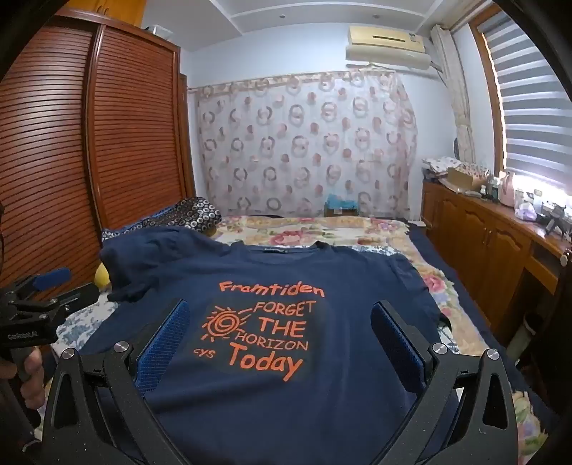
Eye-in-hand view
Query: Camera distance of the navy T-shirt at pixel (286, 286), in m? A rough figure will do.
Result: 0.39 meters
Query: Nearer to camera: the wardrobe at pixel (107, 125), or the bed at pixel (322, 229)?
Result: The wardrobe
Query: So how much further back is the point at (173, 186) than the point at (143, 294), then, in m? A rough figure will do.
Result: 0.93 meters
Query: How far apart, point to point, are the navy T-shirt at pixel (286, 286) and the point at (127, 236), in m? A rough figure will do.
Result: 0.38 meters
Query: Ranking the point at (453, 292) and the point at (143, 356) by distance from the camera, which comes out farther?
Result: The point at (453, 292)
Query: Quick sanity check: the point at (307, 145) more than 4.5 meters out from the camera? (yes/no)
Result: No
